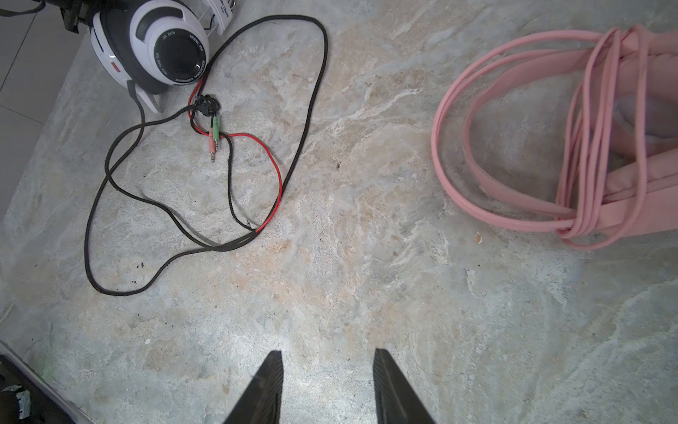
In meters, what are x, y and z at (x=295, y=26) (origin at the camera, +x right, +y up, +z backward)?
(-0.047, 0.280, -0.354)

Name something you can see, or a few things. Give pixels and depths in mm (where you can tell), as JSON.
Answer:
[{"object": "table", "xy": [366, 293], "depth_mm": 274}, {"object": "red wire", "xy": [279, 176]}, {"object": "pink cable", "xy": [601, 128]}]

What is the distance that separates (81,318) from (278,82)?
1.494 ft

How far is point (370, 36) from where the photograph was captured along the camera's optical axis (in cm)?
32.1

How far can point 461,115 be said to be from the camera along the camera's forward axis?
0.910 feet

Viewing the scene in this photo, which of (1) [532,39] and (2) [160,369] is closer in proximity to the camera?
(1) [532,39]

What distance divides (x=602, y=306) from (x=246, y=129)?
0.445m

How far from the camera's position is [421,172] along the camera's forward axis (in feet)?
0.915

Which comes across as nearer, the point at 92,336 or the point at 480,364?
the point at 480,364

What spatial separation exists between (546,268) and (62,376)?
2.174 feet

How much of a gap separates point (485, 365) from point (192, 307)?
1.165 ft

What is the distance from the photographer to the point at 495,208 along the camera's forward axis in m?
0.256

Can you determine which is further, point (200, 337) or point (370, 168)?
point (200, 337)

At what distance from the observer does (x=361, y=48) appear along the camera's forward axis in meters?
0.322

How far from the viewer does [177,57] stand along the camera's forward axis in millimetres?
314

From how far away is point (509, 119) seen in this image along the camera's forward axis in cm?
26.4

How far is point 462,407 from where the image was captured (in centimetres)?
23.6

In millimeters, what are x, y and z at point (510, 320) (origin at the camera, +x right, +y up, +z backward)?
(184, -86, -237)
